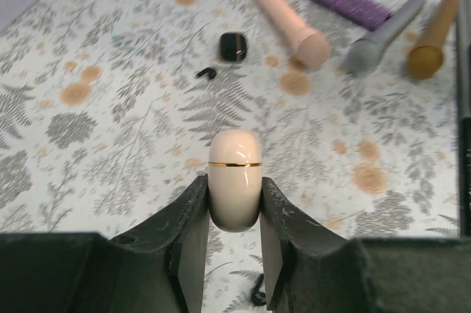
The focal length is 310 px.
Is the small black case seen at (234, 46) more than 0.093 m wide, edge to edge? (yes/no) no
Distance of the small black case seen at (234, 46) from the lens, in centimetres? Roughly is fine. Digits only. 46
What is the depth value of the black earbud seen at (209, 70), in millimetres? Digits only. 450
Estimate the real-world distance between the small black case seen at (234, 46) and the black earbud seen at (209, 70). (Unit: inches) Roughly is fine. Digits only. 2
